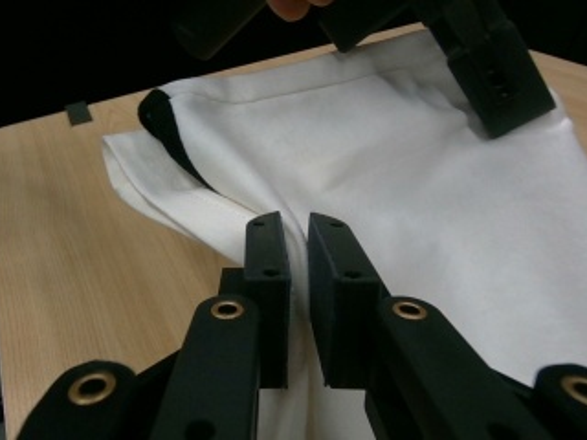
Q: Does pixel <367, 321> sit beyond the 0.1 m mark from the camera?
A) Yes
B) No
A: B
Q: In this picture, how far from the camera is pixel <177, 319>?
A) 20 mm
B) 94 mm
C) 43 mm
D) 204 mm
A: D
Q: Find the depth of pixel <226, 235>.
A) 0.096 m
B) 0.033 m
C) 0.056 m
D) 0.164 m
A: A
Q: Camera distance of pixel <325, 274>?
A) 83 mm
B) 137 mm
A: A
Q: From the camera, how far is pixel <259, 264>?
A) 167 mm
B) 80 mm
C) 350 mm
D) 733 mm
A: B
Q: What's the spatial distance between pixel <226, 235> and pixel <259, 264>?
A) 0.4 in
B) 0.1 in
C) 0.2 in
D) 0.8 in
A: D
